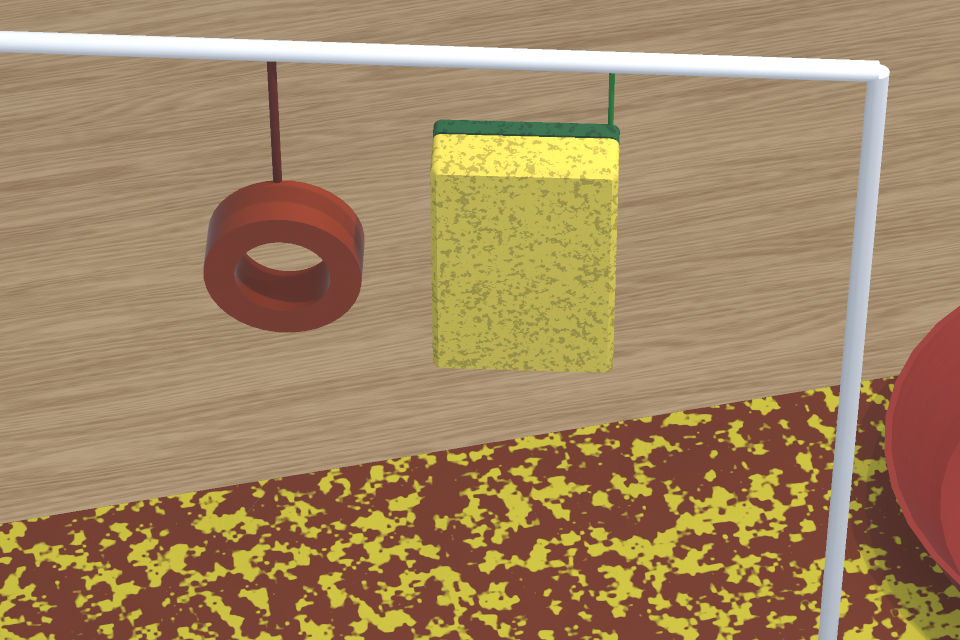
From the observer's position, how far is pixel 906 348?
3.012 m

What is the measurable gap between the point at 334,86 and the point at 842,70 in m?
1.943

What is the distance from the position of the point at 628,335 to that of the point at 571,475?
1254 mm

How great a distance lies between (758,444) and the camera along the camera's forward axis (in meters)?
1.785

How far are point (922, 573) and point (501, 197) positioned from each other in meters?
0.482

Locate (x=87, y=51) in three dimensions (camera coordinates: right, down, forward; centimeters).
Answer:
(-12.6, -8.6, 130.4)

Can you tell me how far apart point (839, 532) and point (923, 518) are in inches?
10.90

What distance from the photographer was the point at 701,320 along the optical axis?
9.953 ft

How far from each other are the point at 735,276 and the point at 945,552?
1.352 m

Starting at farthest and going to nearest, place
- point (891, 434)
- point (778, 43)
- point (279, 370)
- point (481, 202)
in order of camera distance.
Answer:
point (778, 43) > point (279, 370) > point (891, 434) > point (481, 202)

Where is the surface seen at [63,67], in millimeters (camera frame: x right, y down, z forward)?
(-333, -202, 3236)

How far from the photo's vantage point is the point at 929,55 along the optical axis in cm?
324.3

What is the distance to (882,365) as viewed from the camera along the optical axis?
3.000 metres

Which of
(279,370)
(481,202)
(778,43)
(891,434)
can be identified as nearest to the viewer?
(481,202)

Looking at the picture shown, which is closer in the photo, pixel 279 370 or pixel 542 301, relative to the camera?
pixel 542 301

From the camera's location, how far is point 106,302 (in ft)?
10.002

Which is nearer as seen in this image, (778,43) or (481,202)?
(481,202)

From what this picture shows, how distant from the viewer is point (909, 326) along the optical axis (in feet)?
9.937

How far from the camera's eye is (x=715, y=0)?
329.1 centimetres

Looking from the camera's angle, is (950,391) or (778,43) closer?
(950,391)

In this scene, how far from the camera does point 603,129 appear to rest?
1317mm

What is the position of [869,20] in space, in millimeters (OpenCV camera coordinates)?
(315, -242, 3273)

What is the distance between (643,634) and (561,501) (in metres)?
0.083
